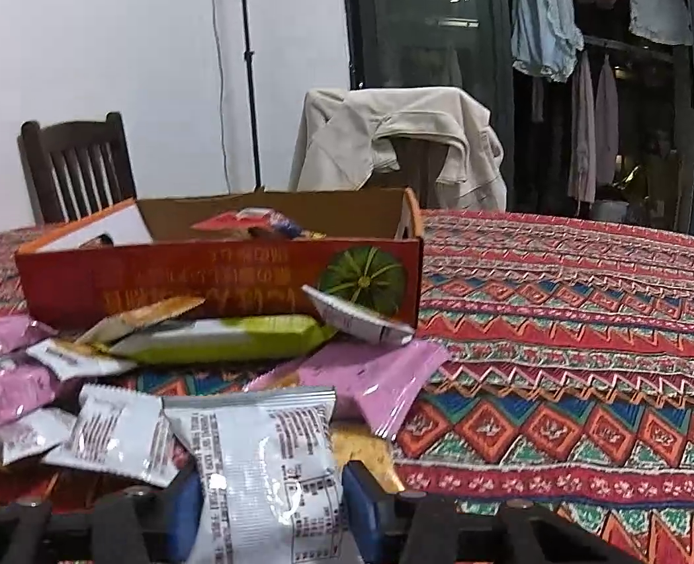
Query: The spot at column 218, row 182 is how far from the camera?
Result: It's about 1892 millimetres away.
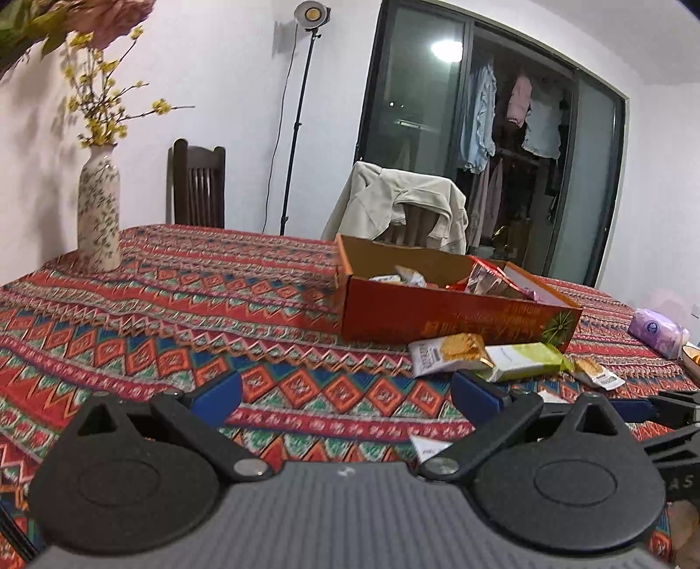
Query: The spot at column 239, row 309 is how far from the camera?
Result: It's about 365 millimetres away.
